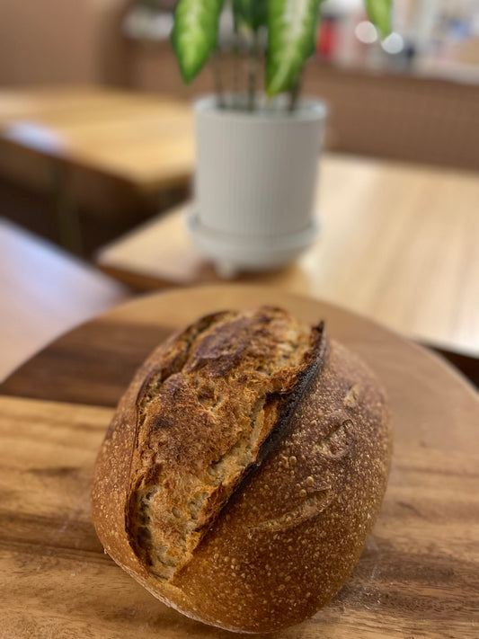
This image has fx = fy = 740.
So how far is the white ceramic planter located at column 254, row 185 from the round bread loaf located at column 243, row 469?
352 millimeters

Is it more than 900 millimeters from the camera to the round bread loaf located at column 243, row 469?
no

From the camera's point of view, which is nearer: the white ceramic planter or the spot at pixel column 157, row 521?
the spot at pixel column 157, row 521

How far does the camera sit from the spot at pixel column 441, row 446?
574 millimeters

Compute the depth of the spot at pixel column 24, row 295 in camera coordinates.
793 millimeters

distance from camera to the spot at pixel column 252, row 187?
741 millimeters

